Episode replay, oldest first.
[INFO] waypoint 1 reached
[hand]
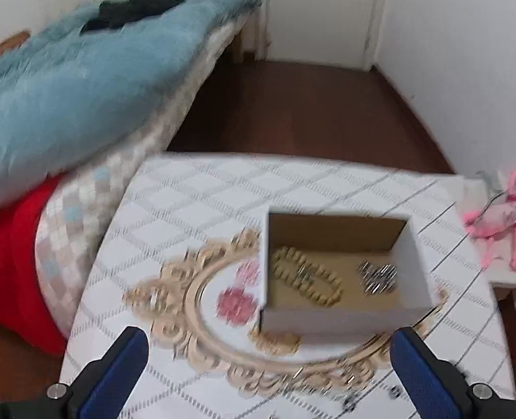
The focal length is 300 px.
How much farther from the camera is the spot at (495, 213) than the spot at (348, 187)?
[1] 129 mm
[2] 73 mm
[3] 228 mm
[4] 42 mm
[3] 228 mm
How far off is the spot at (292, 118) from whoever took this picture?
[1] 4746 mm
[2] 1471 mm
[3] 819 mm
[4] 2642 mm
[2] 1471 mm
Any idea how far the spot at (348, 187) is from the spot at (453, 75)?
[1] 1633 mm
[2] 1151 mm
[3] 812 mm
[2] 1151 mm
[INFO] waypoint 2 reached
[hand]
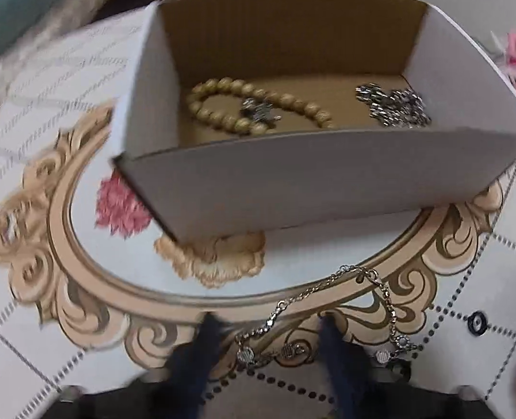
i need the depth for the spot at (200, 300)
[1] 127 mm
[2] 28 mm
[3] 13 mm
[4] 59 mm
[1] 127 mm
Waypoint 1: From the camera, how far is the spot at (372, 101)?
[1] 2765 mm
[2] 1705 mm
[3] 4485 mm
[2] 1705 mm
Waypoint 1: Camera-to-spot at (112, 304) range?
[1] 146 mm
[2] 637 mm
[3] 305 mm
[3] 305 mm
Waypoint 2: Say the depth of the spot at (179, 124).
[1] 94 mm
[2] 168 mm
[2] 168 mm
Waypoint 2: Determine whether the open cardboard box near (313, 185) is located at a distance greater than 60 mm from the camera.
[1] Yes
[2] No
[1] Yes
